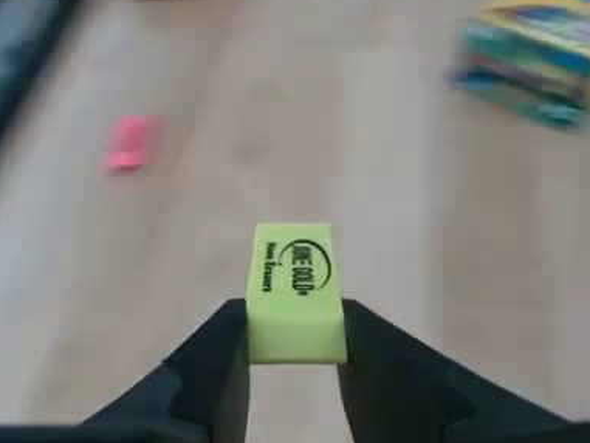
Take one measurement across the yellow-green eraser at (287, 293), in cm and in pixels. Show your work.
Real size ~ 1.9 cm
Edge pixels: (246, 293), (339, 293)
Size in the image = 339 - 246 = 93 px
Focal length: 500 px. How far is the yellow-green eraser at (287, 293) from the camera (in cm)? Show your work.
Distance from the camera = focal length * real size / size in the image = 500 * 1.9 / 93 = 10.2 cm
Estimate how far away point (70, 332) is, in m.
0.264
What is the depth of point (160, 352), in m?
0.243
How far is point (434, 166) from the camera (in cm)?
25.8
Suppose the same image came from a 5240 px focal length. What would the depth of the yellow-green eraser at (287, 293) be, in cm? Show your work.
Distance from the camera = focal length * real size / size in the image = 5240 * 1.9 / 93 = 107.1 cm
